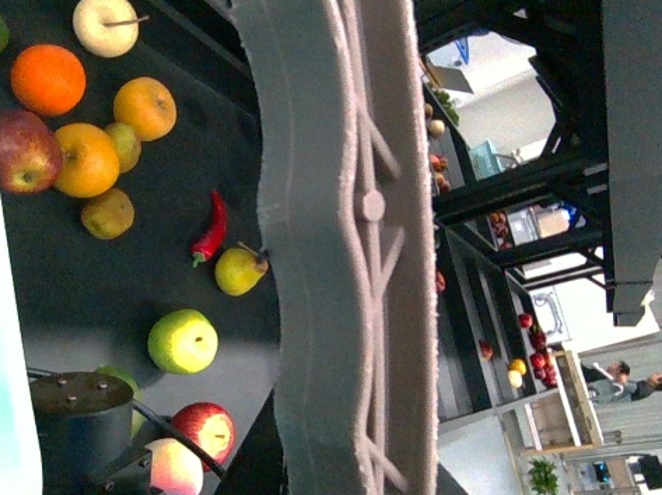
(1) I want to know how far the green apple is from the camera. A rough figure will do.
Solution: Roughly 597 millimetres from the viewpoint.
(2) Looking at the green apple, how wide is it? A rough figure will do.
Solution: Around 79 millimetres, I'd say.
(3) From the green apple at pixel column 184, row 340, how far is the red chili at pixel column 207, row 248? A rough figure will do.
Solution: Around 176 millimetres.
